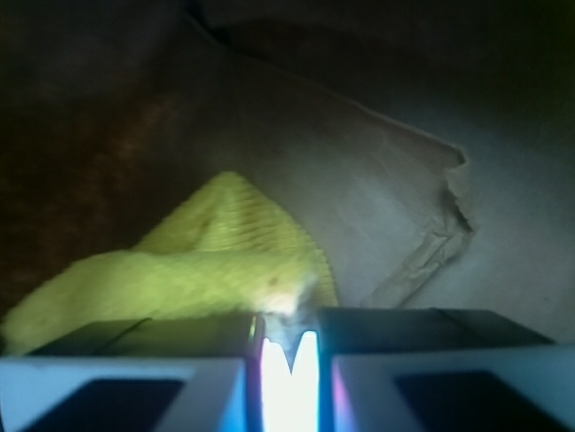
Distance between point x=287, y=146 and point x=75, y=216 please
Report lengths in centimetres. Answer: 7.5 cm
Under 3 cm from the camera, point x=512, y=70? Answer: No
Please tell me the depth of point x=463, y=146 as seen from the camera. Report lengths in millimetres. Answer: 86 mm
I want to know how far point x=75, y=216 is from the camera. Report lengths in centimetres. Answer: 10.4 cm
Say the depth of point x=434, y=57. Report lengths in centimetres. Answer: 8.3 cm
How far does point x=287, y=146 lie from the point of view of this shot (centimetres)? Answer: 9.9 cm
